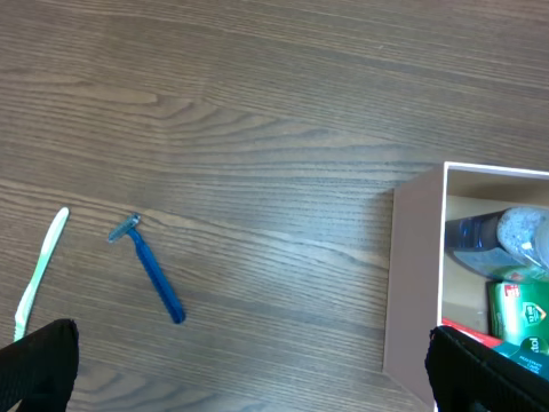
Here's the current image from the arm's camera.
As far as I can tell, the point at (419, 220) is 31.9 centimeters from the camera.
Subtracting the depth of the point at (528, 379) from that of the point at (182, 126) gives 32.0 centimeters.
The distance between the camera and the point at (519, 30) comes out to 43.3 centimeters.
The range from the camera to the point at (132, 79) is 39.3 centimeters.
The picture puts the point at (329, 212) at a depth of 38.6 centimeters.
